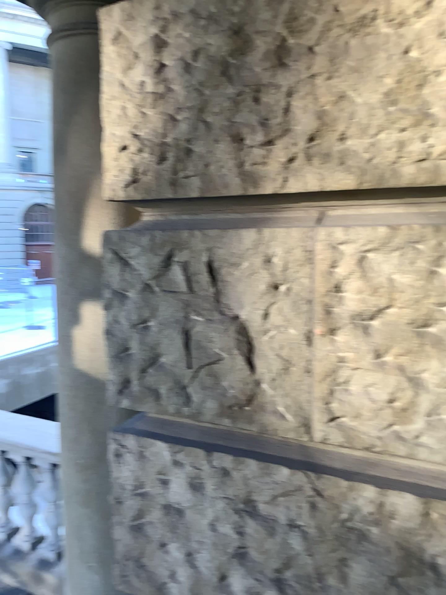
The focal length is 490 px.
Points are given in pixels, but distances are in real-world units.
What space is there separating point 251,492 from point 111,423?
80 centimetres

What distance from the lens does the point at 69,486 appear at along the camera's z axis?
184 cm

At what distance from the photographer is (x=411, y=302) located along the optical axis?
910mm

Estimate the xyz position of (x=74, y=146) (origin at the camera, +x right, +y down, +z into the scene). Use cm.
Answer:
(-51, -50, 172)

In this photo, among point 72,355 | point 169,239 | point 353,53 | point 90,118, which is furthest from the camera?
point 72,355

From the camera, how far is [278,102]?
3.22ft

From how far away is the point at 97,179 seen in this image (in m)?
1.68

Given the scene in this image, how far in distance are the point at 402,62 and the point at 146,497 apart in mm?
1114

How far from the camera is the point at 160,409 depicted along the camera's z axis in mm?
1188

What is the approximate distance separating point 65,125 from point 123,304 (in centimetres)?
87

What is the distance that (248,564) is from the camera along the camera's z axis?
3.69ft

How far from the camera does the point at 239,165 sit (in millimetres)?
1036

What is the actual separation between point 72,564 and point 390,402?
1546 millimetres

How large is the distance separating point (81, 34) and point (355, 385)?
145 cm

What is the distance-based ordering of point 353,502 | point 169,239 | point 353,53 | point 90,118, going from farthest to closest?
point 90,118 > point 169,239 > point 353,502 > point 353,53

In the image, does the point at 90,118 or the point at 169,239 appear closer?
the point at 169,239

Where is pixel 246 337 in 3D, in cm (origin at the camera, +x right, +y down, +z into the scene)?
(5, 10, 107)

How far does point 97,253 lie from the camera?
66.7 inches

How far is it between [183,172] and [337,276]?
41cm

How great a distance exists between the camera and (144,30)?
1.10m

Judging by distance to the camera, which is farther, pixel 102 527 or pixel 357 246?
pixel 102 527

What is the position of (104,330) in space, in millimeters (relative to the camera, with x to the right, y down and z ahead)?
(-294, 98, 1234)

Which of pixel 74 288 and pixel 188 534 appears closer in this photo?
pixel 188 534
